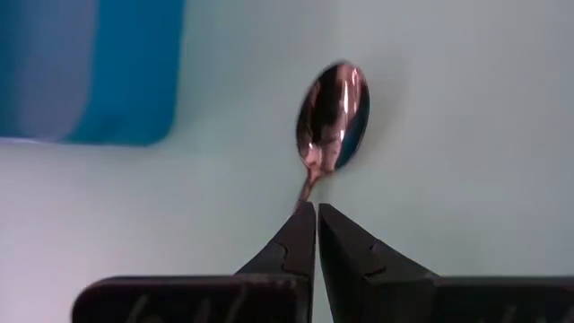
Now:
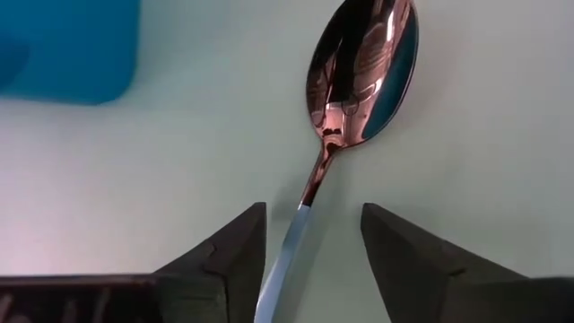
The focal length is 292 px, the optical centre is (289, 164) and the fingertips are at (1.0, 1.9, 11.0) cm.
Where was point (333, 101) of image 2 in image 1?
[313, 144]
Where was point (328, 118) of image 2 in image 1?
[310, 155]
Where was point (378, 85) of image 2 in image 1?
[342, 134]
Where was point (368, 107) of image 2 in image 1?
[337, 147]
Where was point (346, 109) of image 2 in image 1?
[320, 148]
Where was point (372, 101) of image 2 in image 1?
[339, 143]
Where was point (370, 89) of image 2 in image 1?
[337, 136]
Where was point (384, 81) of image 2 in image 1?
[346, 131]
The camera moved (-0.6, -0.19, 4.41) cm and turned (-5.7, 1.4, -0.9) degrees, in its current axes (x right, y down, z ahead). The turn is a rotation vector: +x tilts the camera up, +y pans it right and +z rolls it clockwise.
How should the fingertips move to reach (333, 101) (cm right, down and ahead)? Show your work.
In image 1: (313, 144)
Lens distortion: small
Without the rotation = (313, 144) rotated by (5.7, -1.4, 0.9) degrees = (307, 115)
Disparity in x = 307 - 333 = -26 px
Pixels from centre = 307 - 289 = 18 px
Depth = (focal length * move right - pixels from centre * move ahead) / disparity = (292 * (-0.6) - 18 * 4.41) / (-26) = (-175.2 - 79.38) / (-26) = -254.58 / (-26) = 9.8 cm
Right of the camera = (x - centre x) * depth / focal length = (333 - 289) * 9.8 / 292 = 1.5 cm
Down from the camera = (y - centre y) * depth / focal length = (101 - 164) * 9.8 / 292 = -2.1 cm
From the fingertips = (right, down, depth) - fingertips = (1.5, -2.1, 9.8) - (1.0, 1.9, 11.0) = (0.5, -4.0, -1.2) cm
Between the fingers? no
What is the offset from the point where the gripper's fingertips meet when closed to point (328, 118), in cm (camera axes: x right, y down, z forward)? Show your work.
In image 1: (310, 155)
Lens distortion: small
Without the rotation = (310, 155) rotated by (5.7, -1.4, 0.9) degrees = (303, 126)
Disparity in x = 303 - 328 = -25 px
Pixels from centre = 303 - 289 = 14 px
Depth = (focal length * move right - pixels from centre * move ahead) / disparity = (292 * (-0.6) - 14 * 4.41) / (-25) = (-175.2 - 61.74) / (-25) = -236.94 / (-25) = 9.5 cm
Right of the camera = (x - centre x) * depth / focal length = (328 - 289) * 9.5 / 292 = 1.3 cm
Down from the camera = (y - centre y) * depth / focal length = (118 - 164) * 9.5 / 292 = -1.5 cm
From the fingertips = (right, down, depth) - fingertips = (1.3, -1.5, 9.5) - (1.0, 1.9, 11.0) = (0.3, -3.4, -1.5) cm
Between the fingers? no
